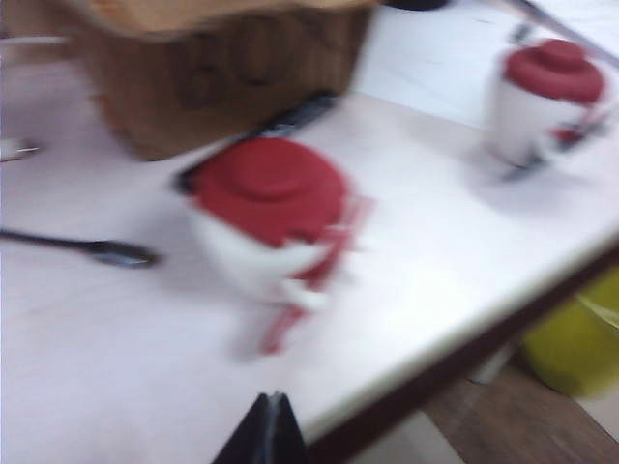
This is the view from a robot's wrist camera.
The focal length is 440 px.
What's the straight-line gap from fingertip to the red-and-white snowboard doll seen at 266,217?
[A] 4.9 cm [B] 8.1 cm [C] 13.3 cm
B
